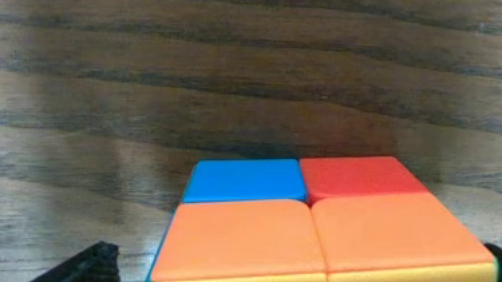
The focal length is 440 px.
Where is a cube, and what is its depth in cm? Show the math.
Position in the image: (411, 267)
Endpoints: (328, 273), (495, 273)
Span in the image = 495 − 328 = 167 px
Physical span ≈ 2.4 cm
Depth = focal length × physical span ÷ span in the image = 440 × 2.4 ÷ 167 = 6.3 cm
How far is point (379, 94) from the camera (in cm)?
10.7
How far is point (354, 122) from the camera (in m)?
0.11
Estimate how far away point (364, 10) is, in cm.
10.3
